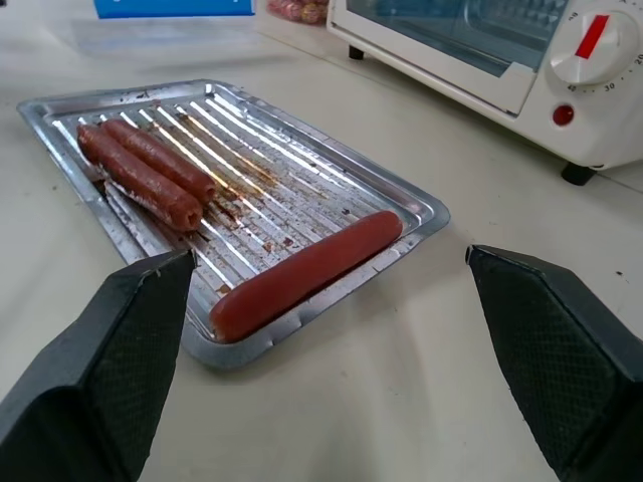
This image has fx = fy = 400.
Estimate the camera's range to the lone sausage near (300, 269). In centimeters, please. No need to be exact. Return JSON. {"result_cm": 14}
For this image, determine the depth of the spot at (161, 88). In centimeters, please. No need to be exact. Return JSON. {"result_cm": 28}
Find the distance between the spot at (218, 199) and the camera. In centimeters, please. No need to be exact. Return JSON. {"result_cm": 20}
